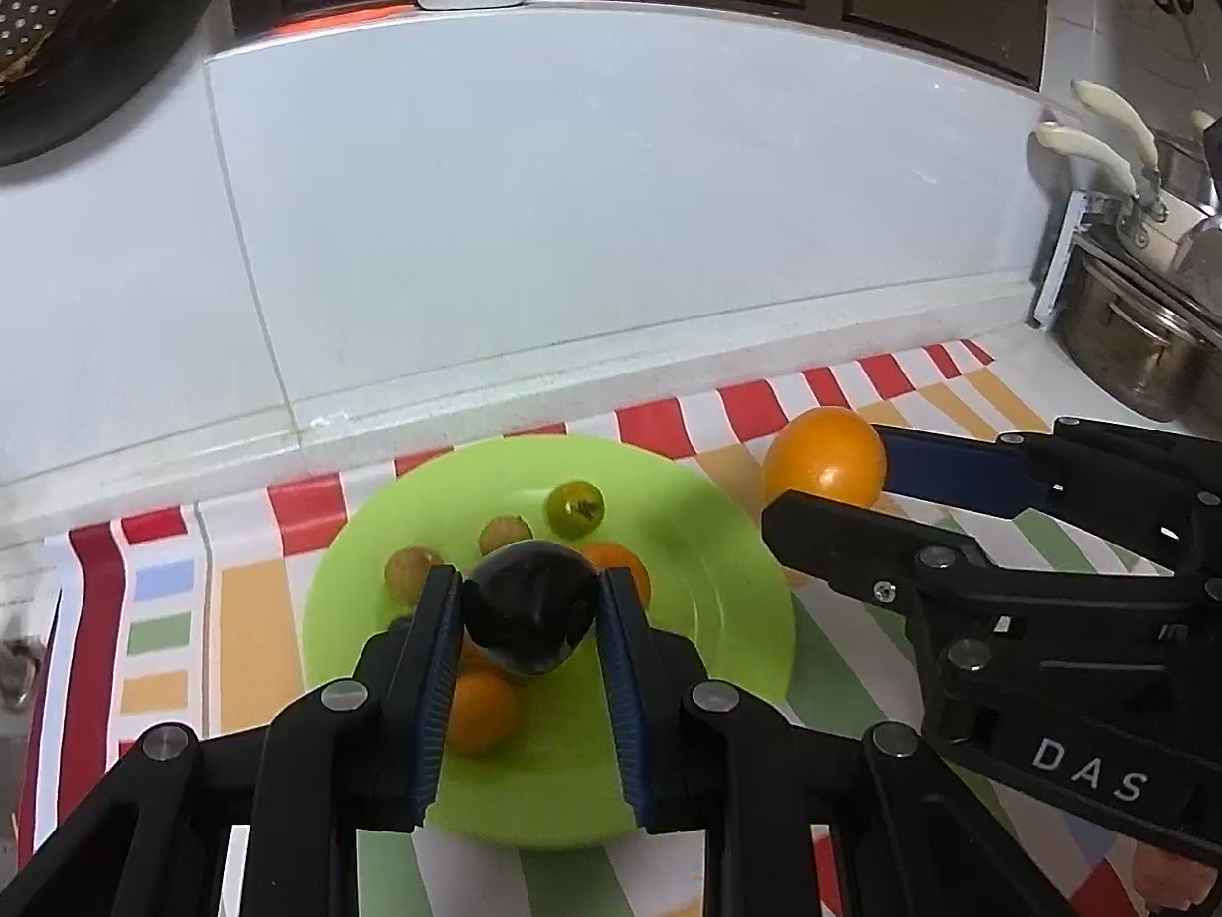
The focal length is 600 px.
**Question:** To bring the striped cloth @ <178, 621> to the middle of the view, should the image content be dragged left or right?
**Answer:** Right

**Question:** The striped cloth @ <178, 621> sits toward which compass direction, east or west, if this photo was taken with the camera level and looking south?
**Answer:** East

